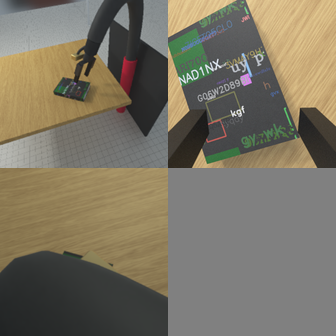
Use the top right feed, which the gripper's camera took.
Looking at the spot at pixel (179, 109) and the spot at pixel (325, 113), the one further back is the spot at pixel (179, 109).
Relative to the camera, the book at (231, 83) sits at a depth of 6 inches.
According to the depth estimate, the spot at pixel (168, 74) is 9 inches from the camera.
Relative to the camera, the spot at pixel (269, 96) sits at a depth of 6 inches.
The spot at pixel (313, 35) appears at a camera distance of 7 inches.
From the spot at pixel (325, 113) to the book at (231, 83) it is 5 inches.
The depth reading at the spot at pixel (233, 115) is 6 inches.
